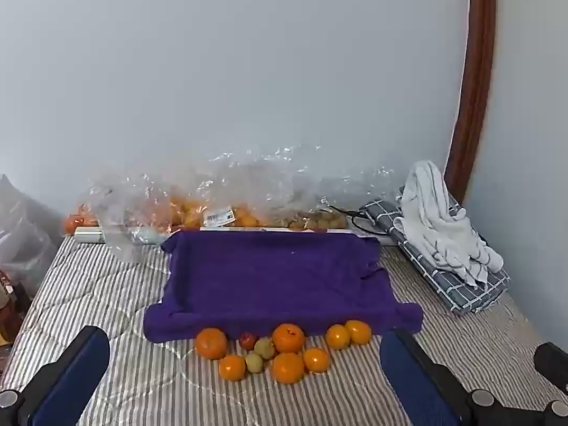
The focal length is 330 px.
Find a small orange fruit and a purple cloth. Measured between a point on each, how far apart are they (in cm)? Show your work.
Small orange fruit: pixel (287, 366), depth: about 35.9 cm
Purple cloth: pixel (238, 283), depth: about 51.6 cm
Difference across the image: about 10.0 cm
Depth difference = 51.6 - 35.9 = 15.7 cm
Distance = sqrt(difference across the image^2 + depth difference^2) = sqrt(10.0^2 + 15.7^2) = 18.6 cm
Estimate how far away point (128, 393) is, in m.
0.335
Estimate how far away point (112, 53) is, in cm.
52.9
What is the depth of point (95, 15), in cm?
48.0
